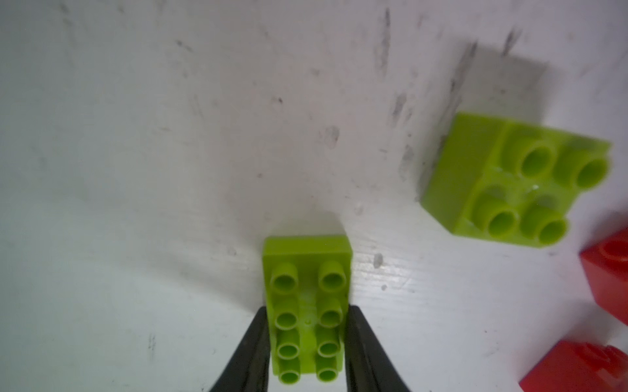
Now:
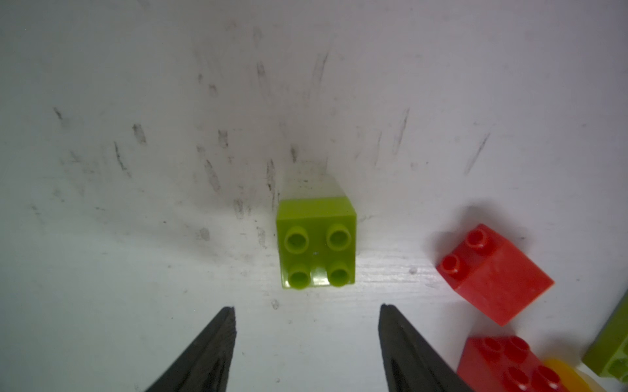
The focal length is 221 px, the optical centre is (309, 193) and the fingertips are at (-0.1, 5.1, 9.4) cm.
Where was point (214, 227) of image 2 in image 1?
[348, 130]
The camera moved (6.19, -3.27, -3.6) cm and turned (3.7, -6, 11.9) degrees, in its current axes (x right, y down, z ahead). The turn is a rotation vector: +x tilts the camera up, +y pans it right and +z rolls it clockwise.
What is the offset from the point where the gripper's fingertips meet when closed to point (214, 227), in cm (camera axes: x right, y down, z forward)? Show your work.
Match in image 1: (348, 130)
Lens distortion: small
With the camera's turn undone = (348, 130) rotated by (-3.7, 6, -11.9) degrees = (359, 135)
Disparity in x = 359 - 214 = 145 px
Pixels from centre = 359 - 309 = 50 px
Depth = (focal length * move right - pixels from centre * move ahead) / disparity = (221 * 6.19 - 50 * (-3.6)) / 145 = (1367.99 - (-180)) / 145 = 1547.99 / 145 = 10.7 cm
Right of the camera = (x - centre x) * depth / focal length = (214 - 309) * 10.7 / 221 = -4.6 cm
Down from the camera = (y - centre y) * depth / focal length = (227 - 193) * 10.7 / 221 = 1.6 cm
Offset = (right, down, depth) - fingertips = (-4.6, 1.6, 10.7) - (-0.1, 5.1, 9.4) = (-4.5, -3.5, 1.3) cm
Between the fingers? no
